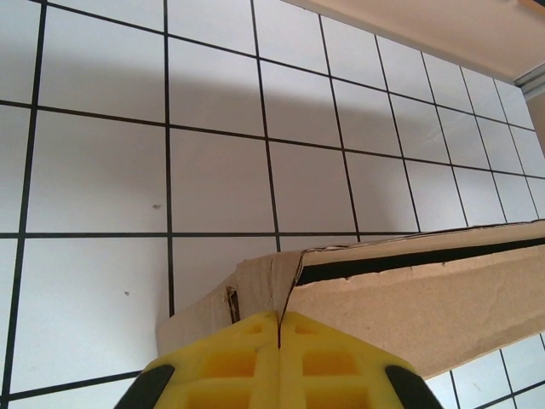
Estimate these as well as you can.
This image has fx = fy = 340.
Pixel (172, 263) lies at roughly 26.9 cm from the camera.
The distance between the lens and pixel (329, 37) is 44.1 cm.
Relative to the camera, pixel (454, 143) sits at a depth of 50.5 cm.
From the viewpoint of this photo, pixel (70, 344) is 22.3 cm away.
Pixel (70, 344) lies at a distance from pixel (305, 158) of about 26.3 cm.
